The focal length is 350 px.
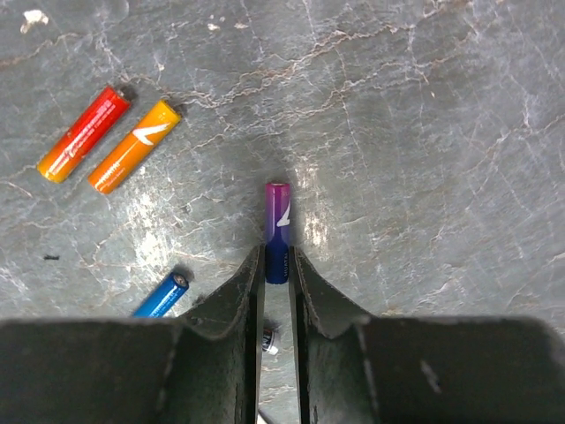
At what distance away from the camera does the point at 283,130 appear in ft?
0.466

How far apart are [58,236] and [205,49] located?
0.322 feet

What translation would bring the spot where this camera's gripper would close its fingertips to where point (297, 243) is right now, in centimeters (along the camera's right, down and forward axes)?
(0.9, -0.5, 0.4)

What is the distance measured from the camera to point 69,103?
0.436 ft

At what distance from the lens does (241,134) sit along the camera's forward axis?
5.55 inches

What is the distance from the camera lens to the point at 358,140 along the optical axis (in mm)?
145

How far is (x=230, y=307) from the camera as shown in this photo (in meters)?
0.085

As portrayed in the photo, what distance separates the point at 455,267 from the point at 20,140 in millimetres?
195

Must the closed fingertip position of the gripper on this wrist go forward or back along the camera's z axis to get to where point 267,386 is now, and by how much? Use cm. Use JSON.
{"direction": "forward", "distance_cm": 2.0}

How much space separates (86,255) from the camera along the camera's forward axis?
147mm

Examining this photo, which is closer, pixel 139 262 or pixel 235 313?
pixel 235 313

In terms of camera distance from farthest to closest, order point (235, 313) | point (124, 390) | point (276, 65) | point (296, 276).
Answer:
point (276, 65) > point (296, 276) > point (235, 313) > point (124, 390)

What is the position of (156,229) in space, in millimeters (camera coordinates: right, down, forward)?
(-53, 7, 147)

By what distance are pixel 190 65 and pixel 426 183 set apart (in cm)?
11.1

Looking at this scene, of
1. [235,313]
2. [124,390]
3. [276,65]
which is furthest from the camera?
[276,65]

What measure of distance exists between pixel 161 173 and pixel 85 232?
0.137 feet

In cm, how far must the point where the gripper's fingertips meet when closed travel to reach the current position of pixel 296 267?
3.2

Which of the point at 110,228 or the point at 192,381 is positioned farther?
the point at 110,228

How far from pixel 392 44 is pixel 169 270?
0.436 feet

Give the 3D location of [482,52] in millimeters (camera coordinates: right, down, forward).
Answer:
(83, -66, 141)

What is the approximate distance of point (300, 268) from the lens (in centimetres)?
11.7

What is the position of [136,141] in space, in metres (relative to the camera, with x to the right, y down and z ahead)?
(-0.054, -0.026, 0.129)

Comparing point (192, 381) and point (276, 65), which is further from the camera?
point (276, 65)

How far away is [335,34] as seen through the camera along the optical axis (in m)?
0.135

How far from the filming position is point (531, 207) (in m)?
0.159

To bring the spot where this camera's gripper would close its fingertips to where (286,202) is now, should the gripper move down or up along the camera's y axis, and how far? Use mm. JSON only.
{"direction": "up", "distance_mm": 22}

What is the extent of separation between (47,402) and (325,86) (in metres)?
0.134
